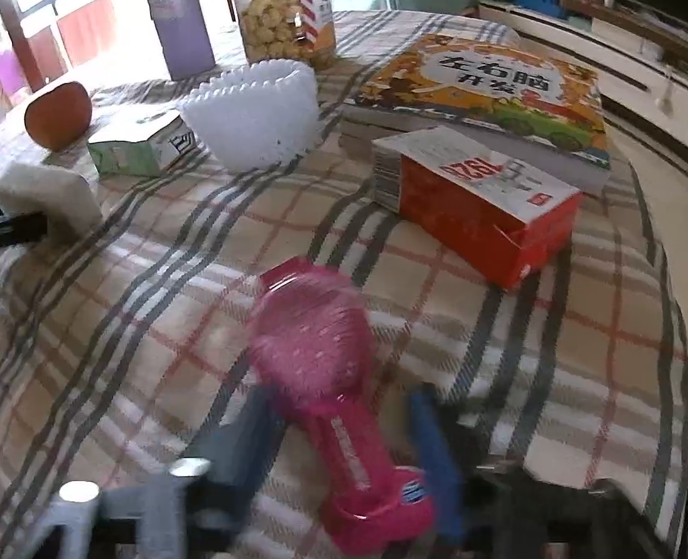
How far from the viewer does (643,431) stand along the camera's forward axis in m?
0.090

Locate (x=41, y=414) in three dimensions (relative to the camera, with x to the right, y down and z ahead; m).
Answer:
(-0.144, 0.063, 0.134)

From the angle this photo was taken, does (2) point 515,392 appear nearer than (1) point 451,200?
Yes

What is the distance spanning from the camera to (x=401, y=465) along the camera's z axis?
0.105m

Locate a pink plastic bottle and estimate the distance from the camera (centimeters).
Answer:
(331,397), 11.2 centimeters

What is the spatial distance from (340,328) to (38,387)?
0.522 feet

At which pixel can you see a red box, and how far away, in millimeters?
(482, 215), 134 millimeters

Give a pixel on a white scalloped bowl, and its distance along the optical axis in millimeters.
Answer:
[256,114], 197 millimeters

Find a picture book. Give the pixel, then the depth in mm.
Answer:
(488, 95), 215 mm

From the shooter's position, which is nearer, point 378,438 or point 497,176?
point 378,438

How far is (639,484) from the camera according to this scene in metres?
0.078

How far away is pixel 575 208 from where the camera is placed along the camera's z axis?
13.8cm

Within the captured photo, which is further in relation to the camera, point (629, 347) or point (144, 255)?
point (144, 255)

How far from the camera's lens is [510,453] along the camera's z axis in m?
0.099

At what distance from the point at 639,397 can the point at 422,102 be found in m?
0.193

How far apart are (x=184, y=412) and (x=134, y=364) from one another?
0.036 m

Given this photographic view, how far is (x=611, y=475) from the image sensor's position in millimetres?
83

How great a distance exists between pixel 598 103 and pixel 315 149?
0.205 meters

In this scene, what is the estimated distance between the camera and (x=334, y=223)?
0.579ft

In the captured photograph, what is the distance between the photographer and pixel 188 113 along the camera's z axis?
0.206m

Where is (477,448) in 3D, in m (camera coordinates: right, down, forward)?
(0.031, 0.039, 0.080)
